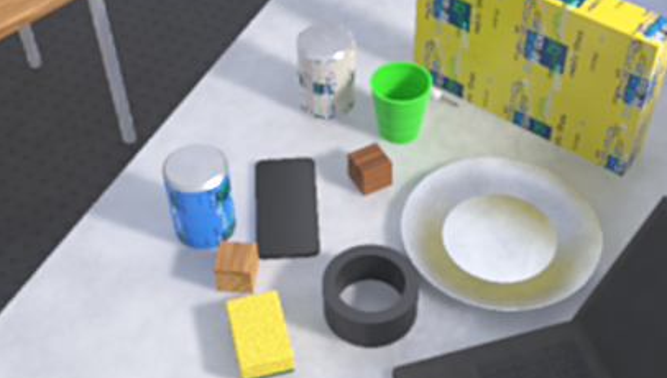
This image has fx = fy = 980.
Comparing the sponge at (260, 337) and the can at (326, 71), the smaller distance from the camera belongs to the sponge.
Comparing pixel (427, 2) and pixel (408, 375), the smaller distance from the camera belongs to pixel (408, 375).
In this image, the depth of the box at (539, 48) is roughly 1177 millimeters.
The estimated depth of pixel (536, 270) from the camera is 1125 millimeters.
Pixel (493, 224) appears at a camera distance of 1171 millimeters.
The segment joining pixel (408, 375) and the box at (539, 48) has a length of 427 millimeters.
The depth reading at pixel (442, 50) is 1286 millimeters.
